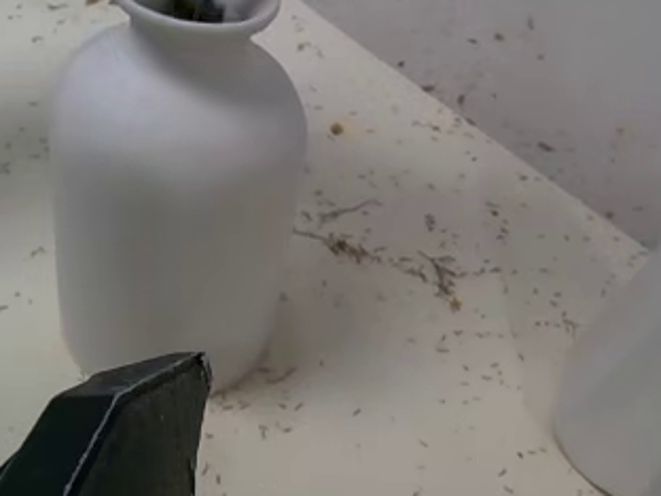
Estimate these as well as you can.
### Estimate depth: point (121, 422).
7.7 cm

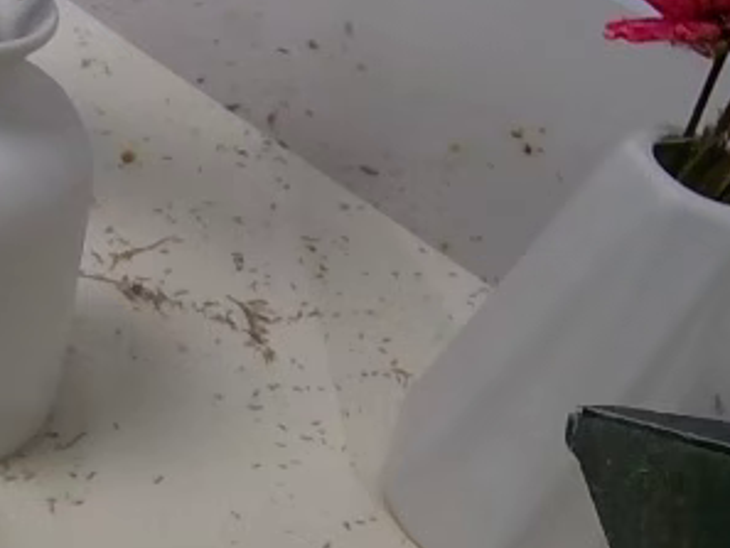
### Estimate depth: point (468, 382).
31.5 cm

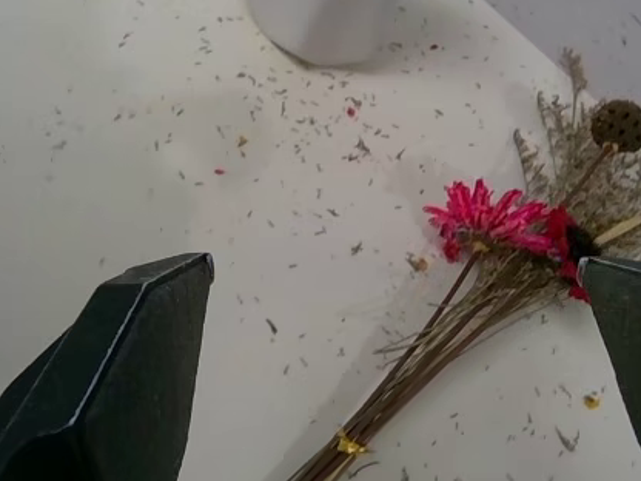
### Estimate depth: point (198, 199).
26.6 cm

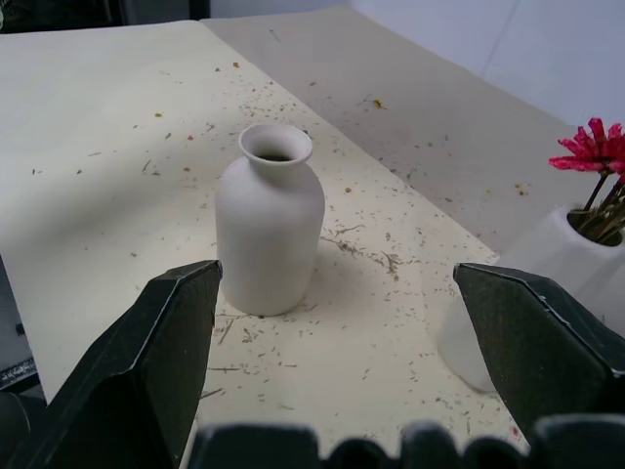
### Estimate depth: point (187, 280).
8.2 cm

